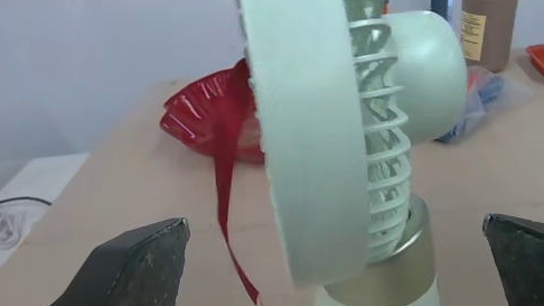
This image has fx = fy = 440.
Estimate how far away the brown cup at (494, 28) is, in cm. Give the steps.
Physical span ≈ 7.0 cm
Edge pixels: (461, 27), (513, 30)
Span in pixels = √((513 - 461)² + (30 - 27)²) = 52 px
Distance = focal length × physical span / span in pixels = 440 × 7.0 / 52 = 59.2 cm
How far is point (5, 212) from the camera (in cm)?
67.3
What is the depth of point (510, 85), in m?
0.533
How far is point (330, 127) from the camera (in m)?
0.110
